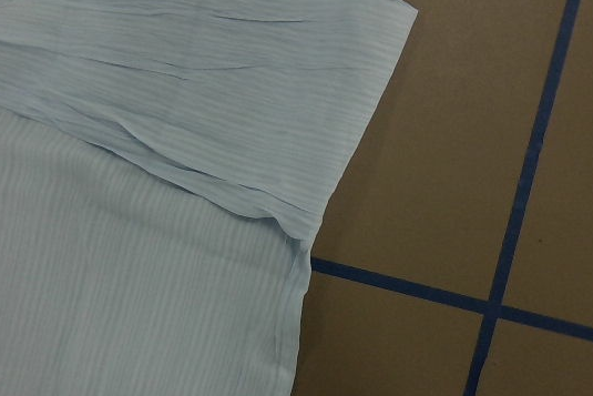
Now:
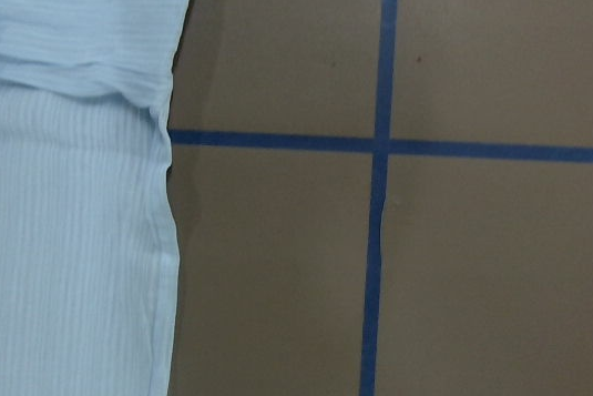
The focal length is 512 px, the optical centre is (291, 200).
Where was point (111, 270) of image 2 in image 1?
[231, 372]
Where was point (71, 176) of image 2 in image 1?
[211, 282]
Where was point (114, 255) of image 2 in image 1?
[236, 360]
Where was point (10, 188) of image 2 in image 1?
[153, 280]
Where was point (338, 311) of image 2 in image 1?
out of view
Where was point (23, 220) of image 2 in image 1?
[160, 311]
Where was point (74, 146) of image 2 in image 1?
[219, 255]
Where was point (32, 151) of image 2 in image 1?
[180, 251]
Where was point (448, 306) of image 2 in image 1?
out of view
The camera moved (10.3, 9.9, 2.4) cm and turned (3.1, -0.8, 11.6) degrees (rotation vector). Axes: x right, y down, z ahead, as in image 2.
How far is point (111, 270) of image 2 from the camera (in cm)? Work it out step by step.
In image 1: (231, 372)
Lens distortion: small
Without the rotation = (231, 372) rotated by (-3.1, 0.8, -11.6) degrees = (276, 411)
Disparity in x = 276 - 111 = 165 px
Pixels from centre = 276 - 291 = -15 px
Depth = (focal length * move right - pixels from centre * move ahead) / disparity = (512 * 10.3 - (-15) * 2.4) / 165 = (5273.6 - (-36)) / 165 = 5309.6 / 165 = 32.2 cm
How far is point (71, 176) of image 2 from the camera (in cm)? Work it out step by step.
In image 1: (211, 282)
Lens distortion: small
Without the rotation = (211, 282) rotated by (-3.1, 0.8, -11.6) degrees = (239, 324)
Disparity in x = 239 - 71 = 168 px
Pixels from centre = 239 - 291 = -52 px
Depth = (focal length * move right - pixels from centre * move ahead) / disparity = (512 * 10.3 - (-52) * 2.4) / 168 = (5273.6 - (-124.8)) / 168 = 5398.4 / 168 = 32.1 cm
